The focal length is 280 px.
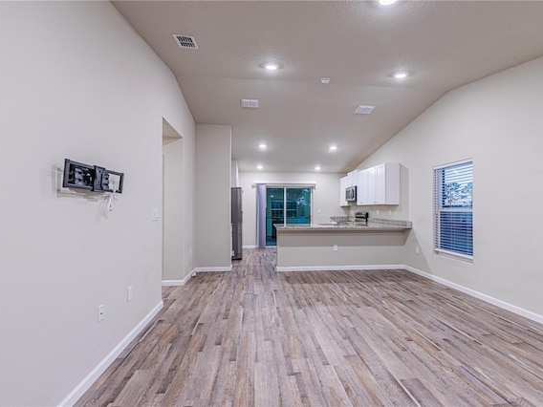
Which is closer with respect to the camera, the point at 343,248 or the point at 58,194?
the point at 58,194

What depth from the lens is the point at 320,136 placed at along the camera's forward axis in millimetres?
5725

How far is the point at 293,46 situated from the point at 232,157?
4359mm

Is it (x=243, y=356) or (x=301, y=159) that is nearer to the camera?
(x=243, y=356)

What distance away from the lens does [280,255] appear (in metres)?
5.26

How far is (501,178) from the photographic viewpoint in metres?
3.26

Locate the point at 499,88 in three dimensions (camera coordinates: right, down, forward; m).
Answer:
(2.77, -1.40, 3.31)

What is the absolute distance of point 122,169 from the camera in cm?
243

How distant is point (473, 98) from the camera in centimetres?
367

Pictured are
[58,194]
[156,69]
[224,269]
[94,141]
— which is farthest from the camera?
[224,269]

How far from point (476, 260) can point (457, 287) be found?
553 millimetres

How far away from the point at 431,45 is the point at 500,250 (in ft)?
8.23

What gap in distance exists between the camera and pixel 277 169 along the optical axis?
26.9 ft

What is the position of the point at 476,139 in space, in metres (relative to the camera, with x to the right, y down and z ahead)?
(2.73, -0.86, 3.63)

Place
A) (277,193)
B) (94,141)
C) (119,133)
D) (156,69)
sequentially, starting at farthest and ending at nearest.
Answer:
(277,193), (156,69), (119,133), (94,141)

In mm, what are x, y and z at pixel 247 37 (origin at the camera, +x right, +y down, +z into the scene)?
(-238, -1650, 2818)

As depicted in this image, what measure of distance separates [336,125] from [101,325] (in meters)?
4.64

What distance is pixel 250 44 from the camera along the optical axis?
9.64ft

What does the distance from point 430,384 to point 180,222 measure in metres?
3.50

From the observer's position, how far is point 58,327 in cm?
165

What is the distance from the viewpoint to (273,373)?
2035 millimetres

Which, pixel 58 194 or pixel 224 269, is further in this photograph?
pixel 224 269

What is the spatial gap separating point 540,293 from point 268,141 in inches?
191
